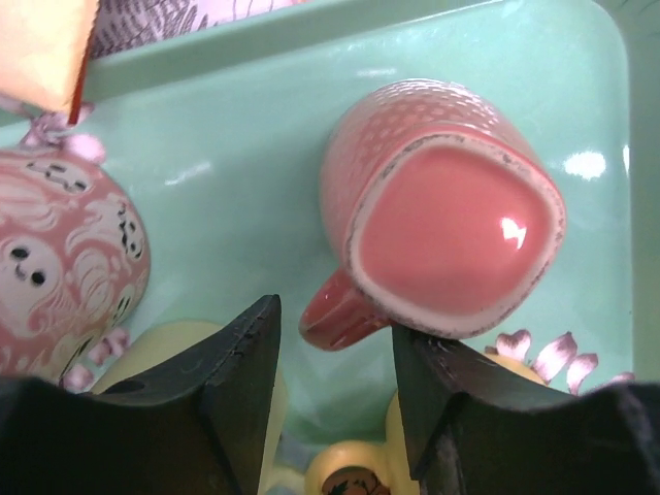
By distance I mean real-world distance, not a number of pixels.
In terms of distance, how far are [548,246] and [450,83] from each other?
0.307 ft

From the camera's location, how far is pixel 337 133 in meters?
0.155

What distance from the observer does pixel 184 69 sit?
16.6 centimetres

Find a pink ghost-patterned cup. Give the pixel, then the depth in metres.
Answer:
[15,268], 0.124 metres

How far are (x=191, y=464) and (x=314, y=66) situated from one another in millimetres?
142

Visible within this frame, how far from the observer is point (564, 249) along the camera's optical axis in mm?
180

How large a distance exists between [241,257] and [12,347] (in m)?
0.090

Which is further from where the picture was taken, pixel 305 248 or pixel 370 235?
pixel 305 248

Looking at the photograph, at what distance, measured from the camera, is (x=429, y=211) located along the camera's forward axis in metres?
0.089

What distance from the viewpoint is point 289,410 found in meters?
0.215

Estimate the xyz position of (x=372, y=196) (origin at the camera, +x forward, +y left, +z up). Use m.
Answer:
(0.089, -0.009, 0.010)

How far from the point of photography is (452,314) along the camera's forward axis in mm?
96

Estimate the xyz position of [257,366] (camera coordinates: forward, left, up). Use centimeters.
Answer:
(11.3, 1.8, -3.0)

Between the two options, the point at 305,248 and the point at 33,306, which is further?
the point at 305,248

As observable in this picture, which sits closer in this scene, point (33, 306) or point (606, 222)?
point (33, 306)

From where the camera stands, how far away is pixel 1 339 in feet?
0.374

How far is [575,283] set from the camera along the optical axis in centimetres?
18.5

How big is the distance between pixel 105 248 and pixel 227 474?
0.108 m

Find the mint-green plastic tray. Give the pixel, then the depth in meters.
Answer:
(242, 155), 0.178 meters
